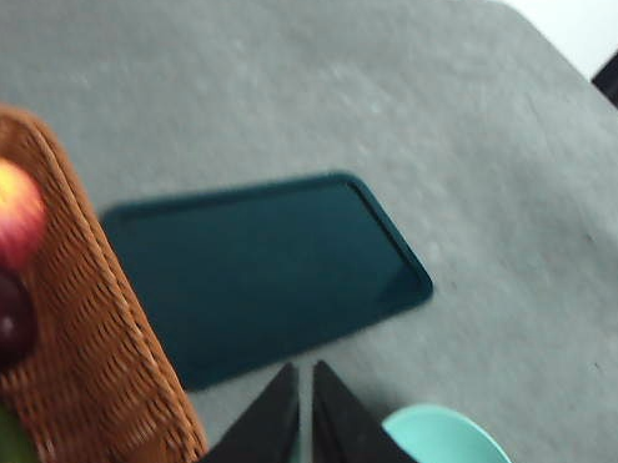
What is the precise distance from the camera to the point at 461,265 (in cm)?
57.2

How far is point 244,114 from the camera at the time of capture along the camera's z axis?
0.585 m

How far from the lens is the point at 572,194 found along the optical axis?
0.751m

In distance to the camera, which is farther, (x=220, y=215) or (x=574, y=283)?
(x=574, y=283)

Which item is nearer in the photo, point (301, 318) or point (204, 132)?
point (301, 318)

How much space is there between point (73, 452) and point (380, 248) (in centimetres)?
31.2

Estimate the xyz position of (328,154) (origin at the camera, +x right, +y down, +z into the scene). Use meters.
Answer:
(0.021, -0.082, 0.600)

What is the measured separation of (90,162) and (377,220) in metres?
0.267

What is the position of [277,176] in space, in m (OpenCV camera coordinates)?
(-0.030, -0.053, 0.546)

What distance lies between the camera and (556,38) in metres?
1.284

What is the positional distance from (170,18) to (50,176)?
33.3 cm

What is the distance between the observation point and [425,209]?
0.606m

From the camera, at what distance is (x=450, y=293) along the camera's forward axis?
539 millimetres

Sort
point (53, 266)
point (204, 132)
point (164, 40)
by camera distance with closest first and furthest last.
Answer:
1. point (53, 266)
2. point (204, 132)
3. point (164, 40)

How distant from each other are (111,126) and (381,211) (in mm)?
264

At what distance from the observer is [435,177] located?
64.9 cm

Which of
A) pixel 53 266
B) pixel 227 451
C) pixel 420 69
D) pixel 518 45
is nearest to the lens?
pixel 227 451

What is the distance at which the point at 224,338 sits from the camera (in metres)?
0.410

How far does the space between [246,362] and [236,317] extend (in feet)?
0.121

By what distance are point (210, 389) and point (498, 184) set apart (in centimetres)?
46.1

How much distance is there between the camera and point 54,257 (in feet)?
1.207

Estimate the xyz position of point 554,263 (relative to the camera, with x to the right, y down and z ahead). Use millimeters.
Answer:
(275, 37, 638)

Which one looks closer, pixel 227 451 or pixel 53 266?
pixel 227 451
